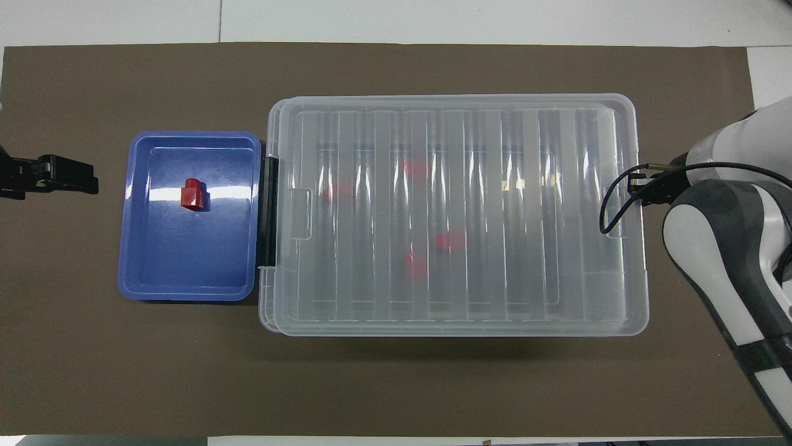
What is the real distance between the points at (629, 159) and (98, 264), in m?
1.00
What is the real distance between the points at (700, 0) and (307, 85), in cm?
86.7
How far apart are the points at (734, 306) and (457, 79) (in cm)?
66.4
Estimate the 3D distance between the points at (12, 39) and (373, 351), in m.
1.02
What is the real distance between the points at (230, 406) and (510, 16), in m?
0.98
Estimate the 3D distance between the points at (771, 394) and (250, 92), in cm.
91.4
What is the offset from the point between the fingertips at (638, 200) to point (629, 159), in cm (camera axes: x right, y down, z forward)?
-2.5, -6.5, -1.9
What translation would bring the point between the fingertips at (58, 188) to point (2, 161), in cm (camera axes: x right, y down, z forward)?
4.1, -1.6, -12.0
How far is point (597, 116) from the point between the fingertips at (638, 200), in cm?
15.4
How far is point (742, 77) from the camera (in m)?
0.89
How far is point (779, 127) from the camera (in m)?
0.39
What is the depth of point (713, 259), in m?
0.38
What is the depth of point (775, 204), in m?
0.37
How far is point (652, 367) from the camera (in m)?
0.83
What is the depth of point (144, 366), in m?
0.82
